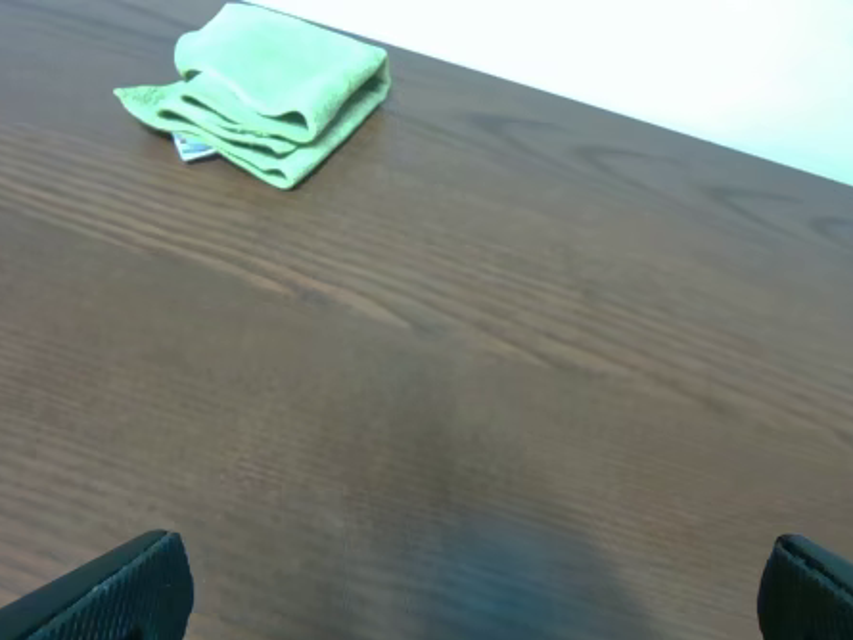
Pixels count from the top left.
How far ahead of your fingertips is the green cloth seen at (280, 87), counting only the way the gripper faces? (Unit: millimetres) Roughly is fine. Return JSON.
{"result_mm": 350}

how far to strafe and how far to raise or lower to aim at the green cloth seen at (280, 87)
(Unit: millimetres) Roughly is fine. Return JSON. Count left and down as positive.
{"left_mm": 119, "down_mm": -48}

